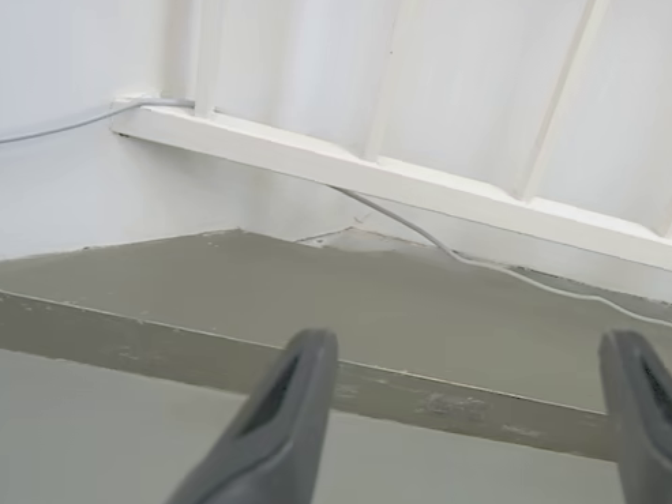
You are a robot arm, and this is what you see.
pixel (618, 304) depth from viewpoint: 37 in
proximity winner pixel (663, 192) vs pixel (237, 489): Pixel (237, 489)
pixel (454, 115) depth from viewpoint: 40 in
